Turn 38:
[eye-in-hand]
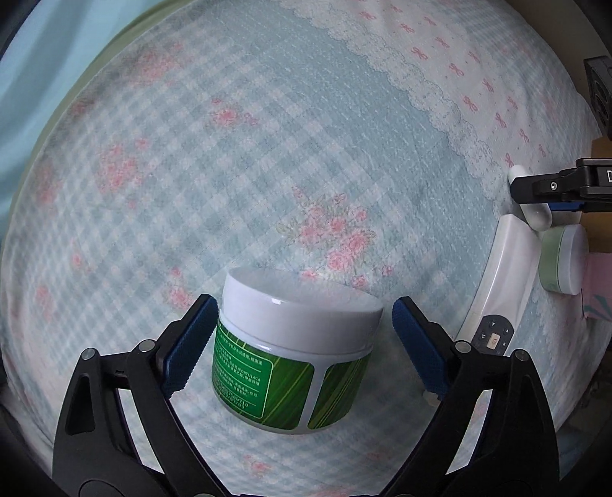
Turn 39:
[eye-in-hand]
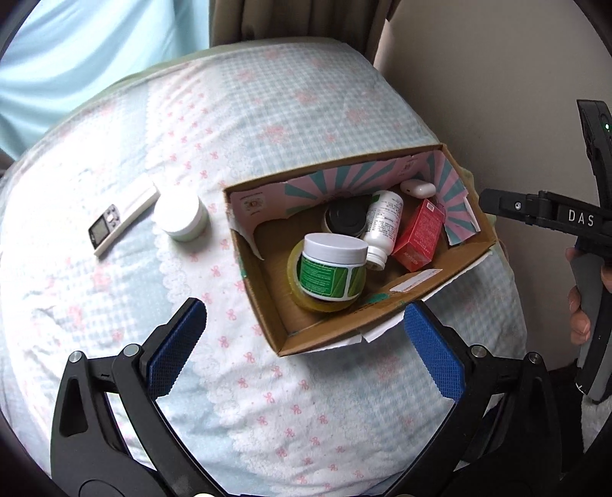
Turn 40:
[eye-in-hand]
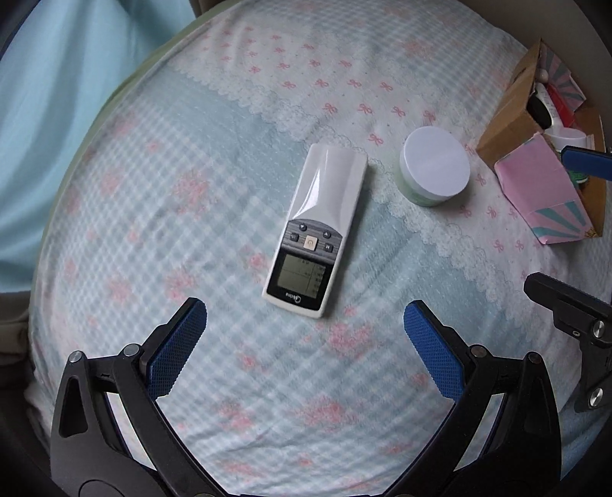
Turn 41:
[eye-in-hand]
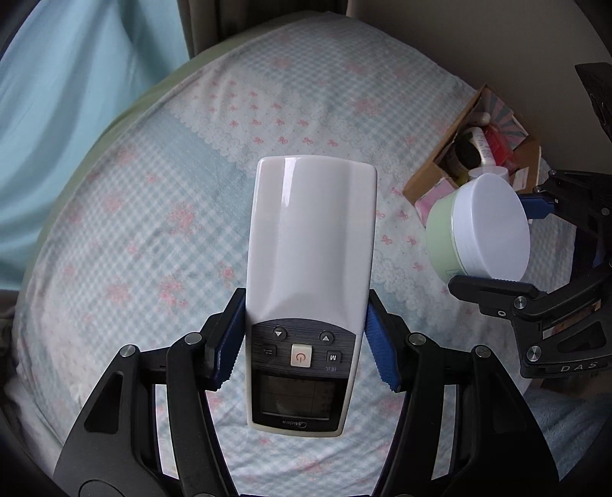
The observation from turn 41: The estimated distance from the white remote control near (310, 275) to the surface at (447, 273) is 90 mm.
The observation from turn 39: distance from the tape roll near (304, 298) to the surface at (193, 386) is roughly 197 mm
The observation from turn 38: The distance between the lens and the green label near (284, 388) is 66 mm.
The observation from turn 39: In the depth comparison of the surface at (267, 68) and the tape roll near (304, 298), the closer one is the tape roll near (304, 298).
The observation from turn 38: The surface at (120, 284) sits 118 mm from the camera.
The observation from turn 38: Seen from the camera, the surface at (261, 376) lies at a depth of 67 mm.
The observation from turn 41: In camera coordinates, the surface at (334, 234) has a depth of 102 mm.
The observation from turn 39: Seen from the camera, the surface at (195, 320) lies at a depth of 97 mm.
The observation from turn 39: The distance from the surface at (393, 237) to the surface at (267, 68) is 474 mm.
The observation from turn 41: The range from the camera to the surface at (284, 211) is 103 mm.
